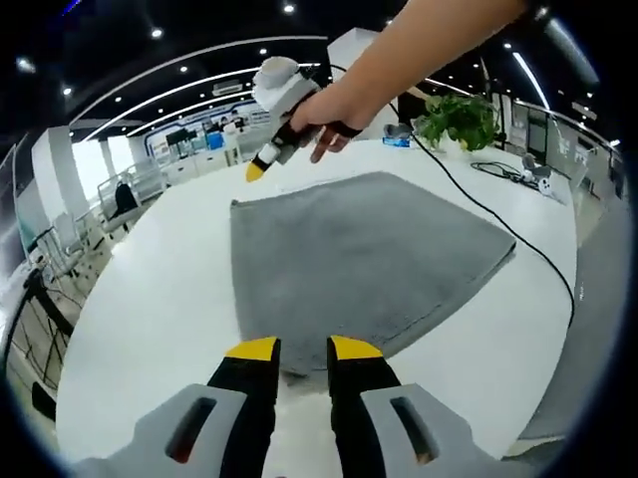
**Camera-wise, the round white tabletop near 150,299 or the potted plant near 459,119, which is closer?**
the round white tabletop

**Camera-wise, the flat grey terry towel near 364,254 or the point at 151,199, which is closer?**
the flat grey terry towel near 364,254

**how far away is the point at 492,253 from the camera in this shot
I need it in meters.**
roughly 0.207 meters

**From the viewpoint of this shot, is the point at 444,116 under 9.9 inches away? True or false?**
false

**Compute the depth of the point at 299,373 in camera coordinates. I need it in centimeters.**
roughly 13.4 centimeters

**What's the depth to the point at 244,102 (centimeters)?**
roughly 508.6 centimeters

